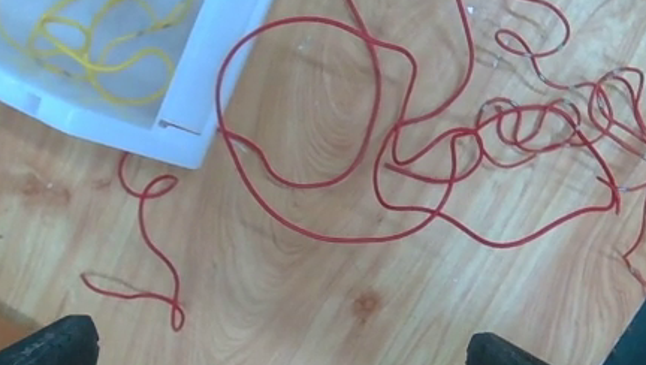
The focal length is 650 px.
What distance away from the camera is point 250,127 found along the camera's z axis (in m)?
0.308

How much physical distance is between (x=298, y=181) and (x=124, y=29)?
106 mm

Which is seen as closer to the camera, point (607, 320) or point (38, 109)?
point (38, 109)

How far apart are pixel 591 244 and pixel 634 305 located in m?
0.037

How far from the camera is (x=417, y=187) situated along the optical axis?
0.309 meters

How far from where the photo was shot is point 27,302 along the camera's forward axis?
31.7 cm

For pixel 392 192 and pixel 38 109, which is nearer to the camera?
pixel 38 109

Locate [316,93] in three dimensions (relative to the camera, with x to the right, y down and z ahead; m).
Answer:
(-0.004, -0.040, 0.306)

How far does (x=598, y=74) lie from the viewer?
0.992 feet

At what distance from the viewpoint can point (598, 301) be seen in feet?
1.021

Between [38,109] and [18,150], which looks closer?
[38,109]

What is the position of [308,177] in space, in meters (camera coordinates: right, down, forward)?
(-0.007, -0.002, 0.309)

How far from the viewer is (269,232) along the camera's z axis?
1.023ft

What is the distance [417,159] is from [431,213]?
0.026 metres

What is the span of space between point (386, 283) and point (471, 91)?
9.7 centimetres

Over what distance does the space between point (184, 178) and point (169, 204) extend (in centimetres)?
1.5

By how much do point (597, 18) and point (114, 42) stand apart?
8.52 inches

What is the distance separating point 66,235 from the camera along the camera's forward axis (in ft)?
1.030

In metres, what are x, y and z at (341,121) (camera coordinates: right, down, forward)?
(0.008, -0.027, 0.307)

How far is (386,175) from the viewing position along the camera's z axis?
0.309 meters

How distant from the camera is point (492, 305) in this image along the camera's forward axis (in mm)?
312
